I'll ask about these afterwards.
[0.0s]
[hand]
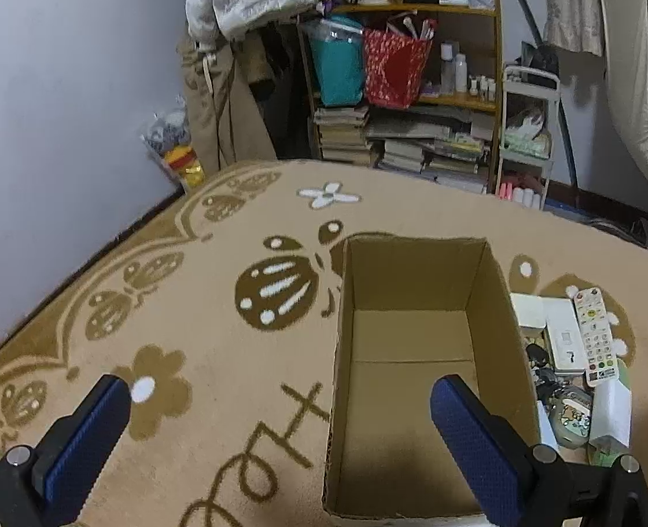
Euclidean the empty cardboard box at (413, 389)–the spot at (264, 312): 19 cm.
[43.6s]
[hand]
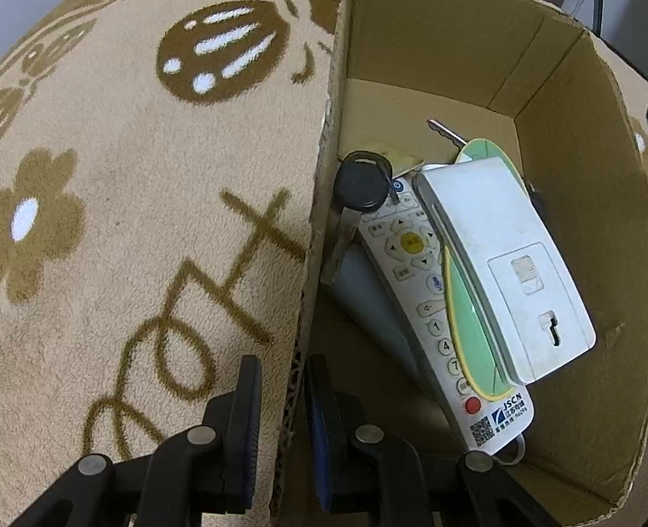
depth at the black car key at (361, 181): 17 cm.
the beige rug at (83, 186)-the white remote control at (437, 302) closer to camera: The white remote control.
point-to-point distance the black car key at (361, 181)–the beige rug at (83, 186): 18 cm.
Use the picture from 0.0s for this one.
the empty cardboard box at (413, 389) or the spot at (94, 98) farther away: The spot at (94, 98).
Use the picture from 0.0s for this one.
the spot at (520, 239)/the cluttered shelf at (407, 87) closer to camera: The spot at (520, 239).
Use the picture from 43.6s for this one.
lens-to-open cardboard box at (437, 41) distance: 18 cm.
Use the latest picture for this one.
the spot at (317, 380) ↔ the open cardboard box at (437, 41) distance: 20 cm.
